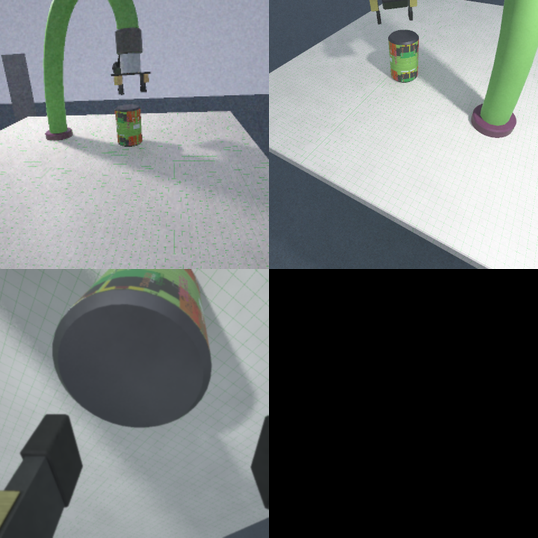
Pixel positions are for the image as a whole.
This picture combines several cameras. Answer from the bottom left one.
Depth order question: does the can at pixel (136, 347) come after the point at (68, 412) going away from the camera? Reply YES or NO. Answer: NO
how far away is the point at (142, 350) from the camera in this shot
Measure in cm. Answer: Approximately 10.5 cm.
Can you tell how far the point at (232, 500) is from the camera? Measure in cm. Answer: I'd estimate 37.2 cm.
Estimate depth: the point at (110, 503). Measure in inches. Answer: Roughly 16.7 in from the viewpoint.
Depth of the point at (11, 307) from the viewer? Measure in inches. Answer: Estimated at 8.8 in.
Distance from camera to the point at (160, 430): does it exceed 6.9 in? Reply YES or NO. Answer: YES
